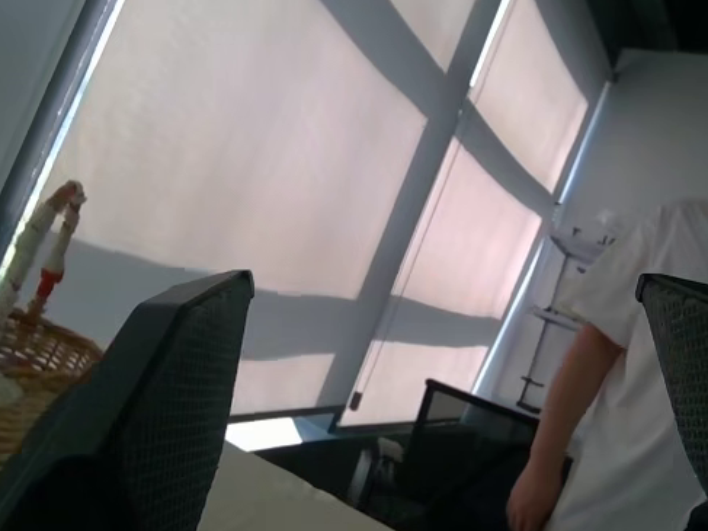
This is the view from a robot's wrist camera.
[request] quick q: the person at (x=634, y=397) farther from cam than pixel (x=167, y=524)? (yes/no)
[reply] yes
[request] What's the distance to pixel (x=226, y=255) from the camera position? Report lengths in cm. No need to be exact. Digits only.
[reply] 134
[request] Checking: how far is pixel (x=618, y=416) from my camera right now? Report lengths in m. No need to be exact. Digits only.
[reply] 0.91
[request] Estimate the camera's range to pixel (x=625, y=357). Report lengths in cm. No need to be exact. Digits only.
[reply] 94
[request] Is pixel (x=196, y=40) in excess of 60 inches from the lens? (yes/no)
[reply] no
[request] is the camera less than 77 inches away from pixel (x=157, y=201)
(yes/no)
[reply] yes
